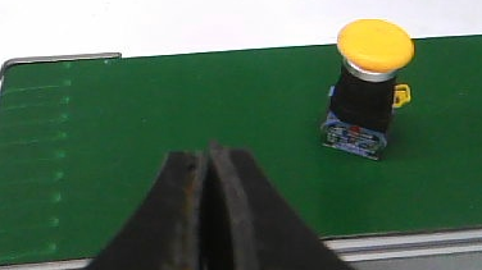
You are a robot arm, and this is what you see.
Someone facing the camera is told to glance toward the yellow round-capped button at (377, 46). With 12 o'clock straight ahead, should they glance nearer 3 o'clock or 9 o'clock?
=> 9 o'clock
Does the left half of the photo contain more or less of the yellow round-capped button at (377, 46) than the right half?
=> less
